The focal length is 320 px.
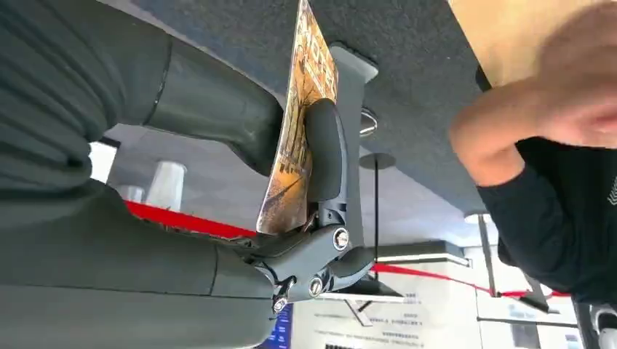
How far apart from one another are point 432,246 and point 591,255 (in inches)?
168.63

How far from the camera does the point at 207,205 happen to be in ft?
12.242

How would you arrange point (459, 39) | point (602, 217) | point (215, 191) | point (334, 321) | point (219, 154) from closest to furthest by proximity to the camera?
point (602, 217)
point (459, 39)
point (219, 154)
point (215, 191)
point (334, 321)

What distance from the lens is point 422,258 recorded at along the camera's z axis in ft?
14.950

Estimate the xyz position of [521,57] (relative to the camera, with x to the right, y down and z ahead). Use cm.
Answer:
(28.5, -16.1, 41.9)

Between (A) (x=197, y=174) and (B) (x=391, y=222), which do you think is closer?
(A) (x=197, y=174)

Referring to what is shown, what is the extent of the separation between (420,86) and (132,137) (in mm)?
1998

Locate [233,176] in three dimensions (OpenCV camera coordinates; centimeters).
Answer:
(-68.3, -0.5, 286.2)

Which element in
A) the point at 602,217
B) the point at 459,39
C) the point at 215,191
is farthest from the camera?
the point at 215,191

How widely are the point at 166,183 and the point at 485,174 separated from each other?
259.6cm

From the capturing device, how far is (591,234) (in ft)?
1.715

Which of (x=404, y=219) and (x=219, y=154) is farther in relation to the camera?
(x=404, y=219)

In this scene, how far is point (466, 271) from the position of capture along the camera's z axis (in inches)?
173.61

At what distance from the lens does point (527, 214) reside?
1.768ft

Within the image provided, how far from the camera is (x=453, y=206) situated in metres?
3.251

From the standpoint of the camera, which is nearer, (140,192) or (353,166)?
(353,166)

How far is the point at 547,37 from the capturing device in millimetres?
389

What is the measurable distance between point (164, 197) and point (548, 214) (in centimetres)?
263.0

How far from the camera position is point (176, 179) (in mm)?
2711

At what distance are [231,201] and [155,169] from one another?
3.135 feet

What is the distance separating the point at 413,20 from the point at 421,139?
38.08 inches

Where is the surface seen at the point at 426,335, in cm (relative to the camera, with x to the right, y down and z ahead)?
(148.7, 201.2, 395.5)

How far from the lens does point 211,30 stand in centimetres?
133.3
